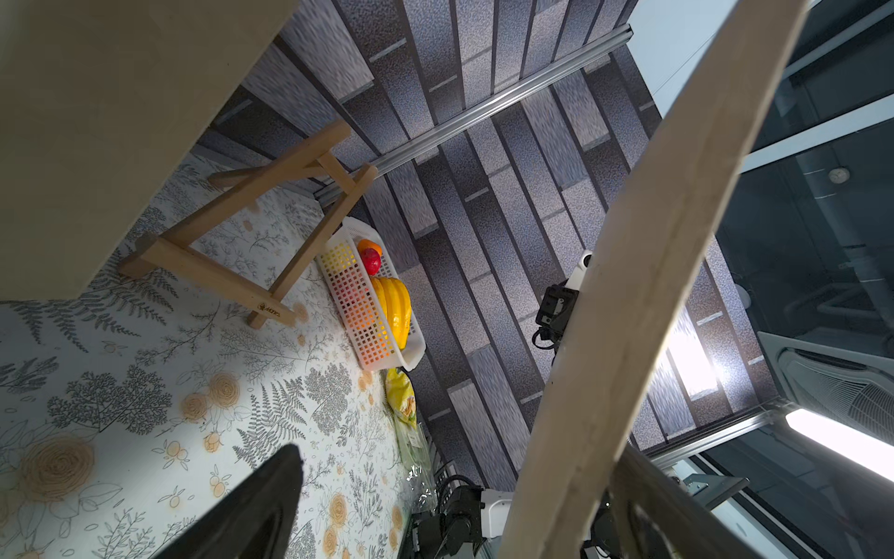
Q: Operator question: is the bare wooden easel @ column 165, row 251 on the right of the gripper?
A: no
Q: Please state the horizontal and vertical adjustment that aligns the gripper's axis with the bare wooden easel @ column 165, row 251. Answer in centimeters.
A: left: 28.1 centimeters, down: 2.9 centimeters
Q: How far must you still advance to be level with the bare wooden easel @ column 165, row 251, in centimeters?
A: 22.4 centimeters
